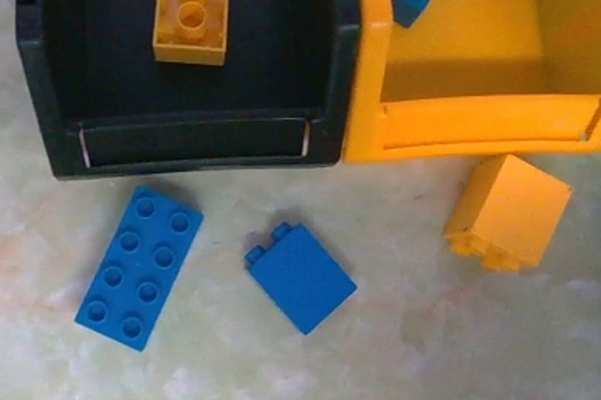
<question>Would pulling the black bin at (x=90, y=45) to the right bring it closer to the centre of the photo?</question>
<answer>yes</answer>
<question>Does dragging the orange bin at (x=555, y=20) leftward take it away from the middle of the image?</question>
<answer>no</answer>
